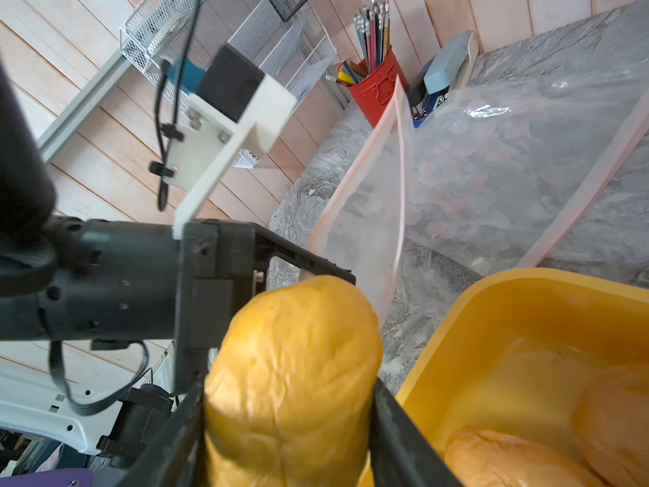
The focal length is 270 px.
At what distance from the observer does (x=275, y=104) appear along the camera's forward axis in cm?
13.3

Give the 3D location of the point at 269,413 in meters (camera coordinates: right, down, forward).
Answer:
(-0.015, 0.042, 0.071)

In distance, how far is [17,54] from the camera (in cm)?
40.5

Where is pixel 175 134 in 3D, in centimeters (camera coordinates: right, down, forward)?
(-7.8, -5.2, 13.1)

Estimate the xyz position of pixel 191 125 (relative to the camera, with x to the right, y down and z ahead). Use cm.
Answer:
(-7.2, -5.9, 13.7)

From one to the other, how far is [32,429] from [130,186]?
1.465ft

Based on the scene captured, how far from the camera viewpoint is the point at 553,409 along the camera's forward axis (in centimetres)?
22.0

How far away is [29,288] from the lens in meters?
0.092

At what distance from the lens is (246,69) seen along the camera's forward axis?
0.128 metres

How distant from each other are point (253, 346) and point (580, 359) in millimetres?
259

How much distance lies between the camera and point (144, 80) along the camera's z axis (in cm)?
52.6

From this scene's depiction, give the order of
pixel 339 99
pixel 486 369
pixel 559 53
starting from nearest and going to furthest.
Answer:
pixel 486 369, pixel 559 53, pixel 339 99

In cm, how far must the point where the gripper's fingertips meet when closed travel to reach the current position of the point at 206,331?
4.0

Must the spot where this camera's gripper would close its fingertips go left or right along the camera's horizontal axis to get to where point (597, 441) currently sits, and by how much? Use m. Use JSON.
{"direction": "right", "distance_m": 0.161}

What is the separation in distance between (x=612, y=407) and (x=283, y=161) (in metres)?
0.695

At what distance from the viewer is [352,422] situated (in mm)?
79

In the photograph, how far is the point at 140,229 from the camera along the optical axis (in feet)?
0.370

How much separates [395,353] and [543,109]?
1.107ft

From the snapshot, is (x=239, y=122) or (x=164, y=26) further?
(x=164, y=26)

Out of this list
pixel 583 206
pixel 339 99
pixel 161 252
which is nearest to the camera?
pixel 161 252

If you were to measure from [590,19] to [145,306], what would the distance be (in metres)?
0.613

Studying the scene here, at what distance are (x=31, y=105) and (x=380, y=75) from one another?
637 millimetres

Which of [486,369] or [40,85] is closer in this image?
[486,369]

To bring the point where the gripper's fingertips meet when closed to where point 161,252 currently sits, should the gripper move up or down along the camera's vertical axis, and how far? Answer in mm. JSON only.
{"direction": "up", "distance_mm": 46}

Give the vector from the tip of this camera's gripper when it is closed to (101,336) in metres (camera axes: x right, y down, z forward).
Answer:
(-0.089, -0.010, 0.017)

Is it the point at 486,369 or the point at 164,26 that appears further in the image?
the point at 164,26

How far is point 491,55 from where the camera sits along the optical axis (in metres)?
0.508
